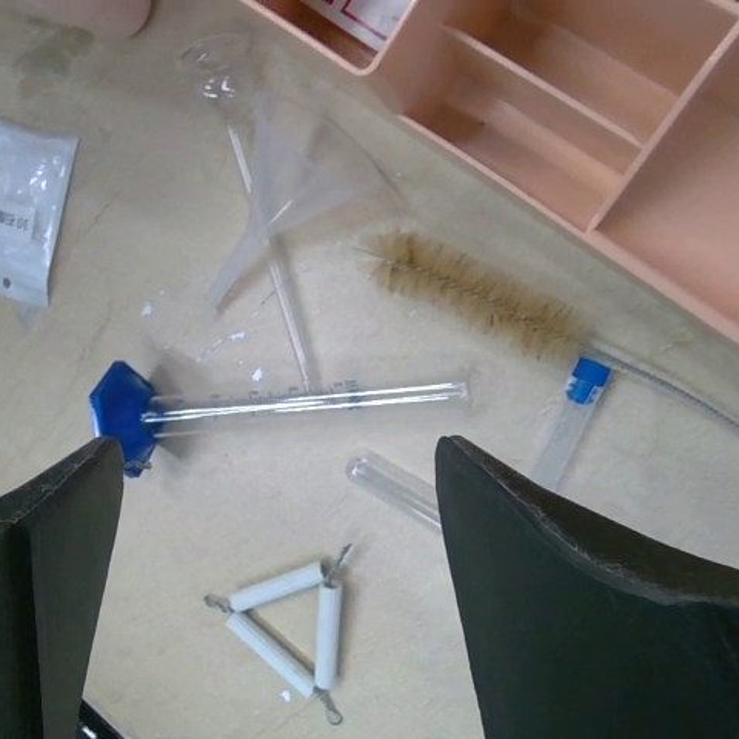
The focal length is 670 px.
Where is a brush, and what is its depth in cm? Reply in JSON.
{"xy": [424, 270], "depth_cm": 29.3}
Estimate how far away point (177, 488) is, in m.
0.35
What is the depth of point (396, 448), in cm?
30.5
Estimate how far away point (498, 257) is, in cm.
28.0
